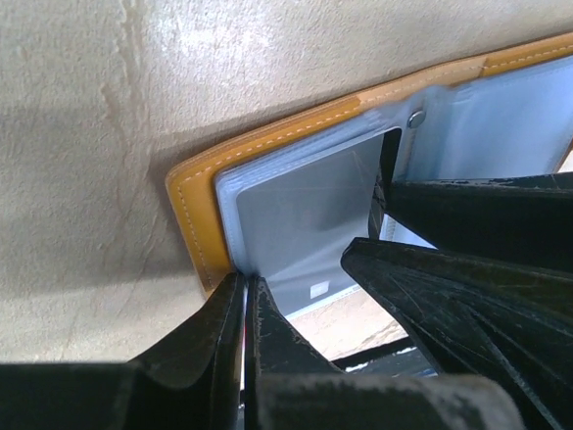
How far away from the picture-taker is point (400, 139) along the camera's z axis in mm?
134

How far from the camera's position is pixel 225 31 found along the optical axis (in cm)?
9.3

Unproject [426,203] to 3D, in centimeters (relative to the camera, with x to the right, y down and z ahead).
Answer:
(4.7, -0.4, 14.4)

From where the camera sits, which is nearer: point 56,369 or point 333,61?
point 56,369

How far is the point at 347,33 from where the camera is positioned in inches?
4.20

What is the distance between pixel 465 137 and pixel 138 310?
0.128m

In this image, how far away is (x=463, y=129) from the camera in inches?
5.56

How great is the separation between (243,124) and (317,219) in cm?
4.7

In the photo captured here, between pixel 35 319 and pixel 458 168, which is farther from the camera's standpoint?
pixel 458 168

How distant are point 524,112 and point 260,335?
4.87 inches

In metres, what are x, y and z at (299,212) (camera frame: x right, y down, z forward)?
(0.004, -0.001, 0.137)

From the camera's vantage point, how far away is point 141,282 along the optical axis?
0.451 ft

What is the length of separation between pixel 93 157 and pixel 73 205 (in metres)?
0.016

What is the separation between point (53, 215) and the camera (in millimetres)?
105

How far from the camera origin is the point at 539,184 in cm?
12.6

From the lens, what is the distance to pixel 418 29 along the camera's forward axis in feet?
0.380

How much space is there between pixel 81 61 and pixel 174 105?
0.022 m

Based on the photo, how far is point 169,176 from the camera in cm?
10.9

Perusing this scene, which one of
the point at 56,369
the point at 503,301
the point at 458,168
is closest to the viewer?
the point at 56,369

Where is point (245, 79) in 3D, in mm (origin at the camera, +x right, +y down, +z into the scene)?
(-10, -33, 103)

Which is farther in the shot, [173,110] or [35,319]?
[35,319]

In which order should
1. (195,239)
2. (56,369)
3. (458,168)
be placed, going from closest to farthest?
(56,369), (195,239), (458,168)

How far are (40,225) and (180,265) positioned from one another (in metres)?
0.047
